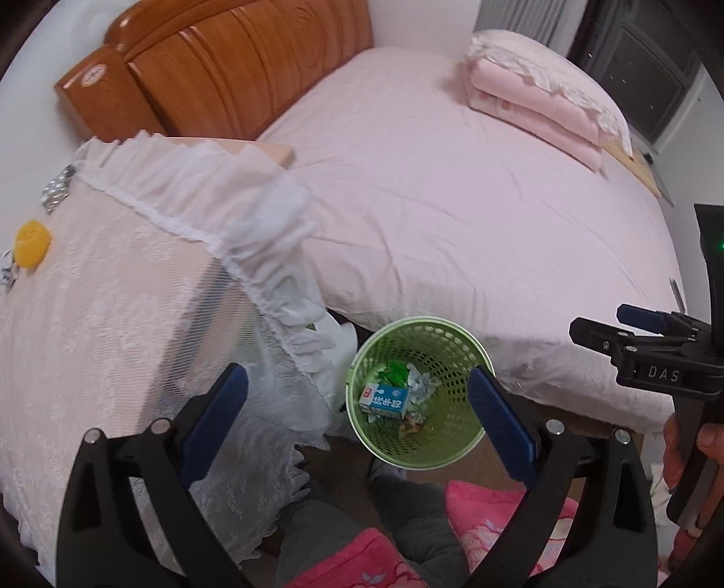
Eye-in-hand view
Judging by eye, the point at [572, 141] is seven hundred eighteen millimetres from the camera.
The camera sees the point at [134, 259] at a depth of one hundred eighty-nine millimetres.
In this image, the depth of the point at [200, 315] is roughly one hundred eighty-eight millimetres.
